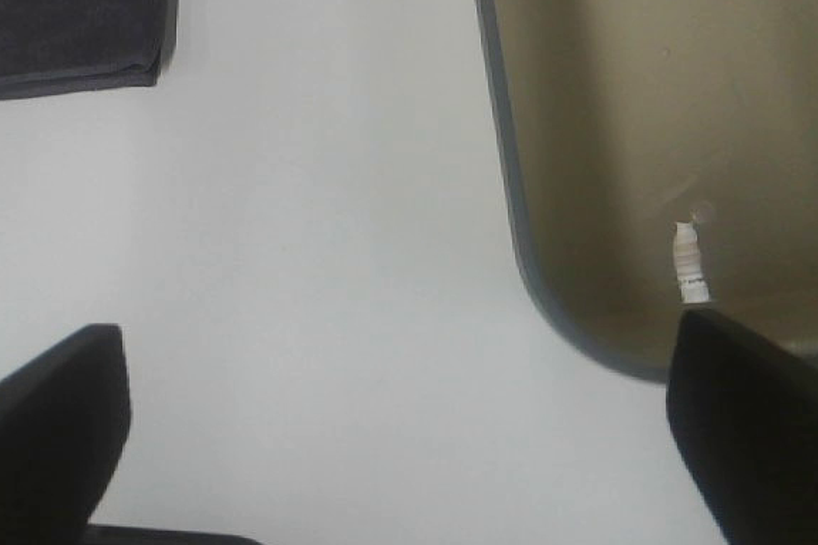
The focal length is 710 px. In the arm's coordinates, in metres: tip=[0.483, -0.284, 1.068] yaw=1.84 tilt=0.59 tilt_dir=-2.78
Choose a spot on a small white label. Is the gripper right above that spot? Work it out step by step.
Small white label: pixel (687, 262)
Spot straight below the gripper: (409, 351)
Error right in the picture ≈ 0.168 m
Error up in the picture ≈ 0.054 m
Picture right, in the arm's axes = (cos(yaw), sin(yaw)) = (cos(1.84), sin(1.84)) = (-0.266, 0.964)
Picture up, in the arm's axes = (-sin(yaw), cos(yaw)) = (-0.964, -0.266)
Move = error right × picture right + error up × picture up = 0.168 × (-0.266, 0.964) + 0.054 × (-0.964, -0.266) = (-0.097, 0.148) m
Target = tip + move = (0.483, -0.284) + (-0.097, 0.148) = (0.386, -0.136) m
Distance to move = √((-0.097)² + 0.148²) = 0.177 m
Lined up (within 0.02 m)? 0.177 ≥ 0.02, so no
